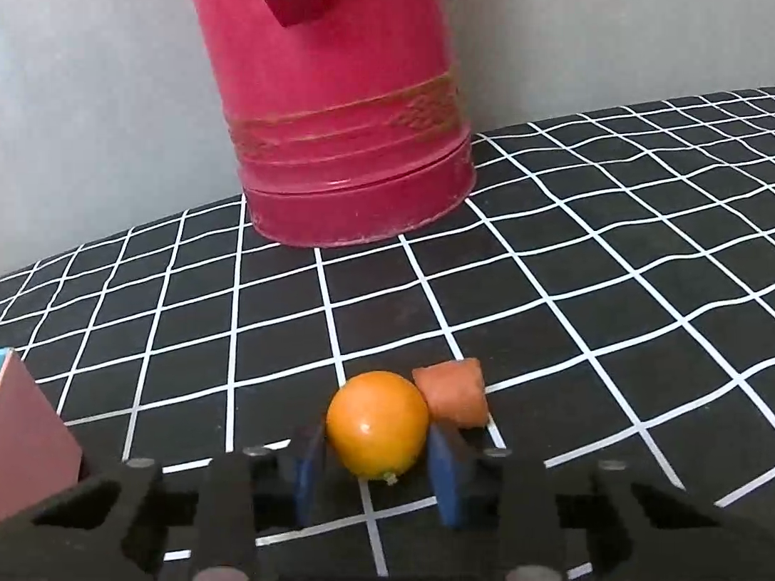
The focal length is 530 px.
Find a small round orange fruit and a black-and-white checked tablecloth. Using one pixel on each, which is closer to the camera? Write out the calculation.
Small round orange fruit: at (377, 424), depth ≈ 14.7 cm
Black-and-white checked tablecloth: at (678, 283), depth ≈ 21.7 cm
Comparison: 14.7 < 21.7
Answer: small round orange fruit
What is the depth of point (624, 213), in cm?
27.3
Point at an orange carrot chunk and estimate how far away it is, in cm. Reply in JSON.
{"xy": [452, 395], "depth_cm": 16.5}
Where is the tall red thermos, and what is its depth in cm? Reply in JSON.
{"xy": [320, 33], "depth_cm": 23.2}
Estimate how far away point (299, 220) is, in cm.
29.5
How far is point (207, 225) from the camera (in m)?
0.356
